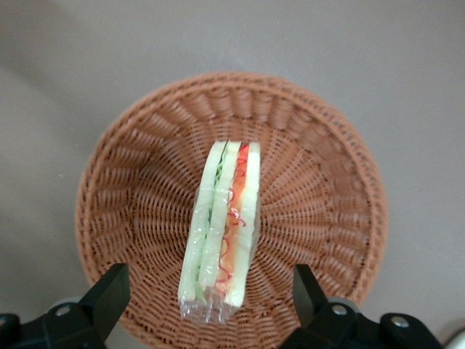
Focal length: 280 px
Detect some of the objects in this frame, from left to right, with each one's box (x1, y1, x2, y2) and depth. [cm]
- brown wicker basket: [76, 72, 387, 348]; 30.4 cm
- wrapped sandwich: [178, 141, 260, 322]; 21.2 cm

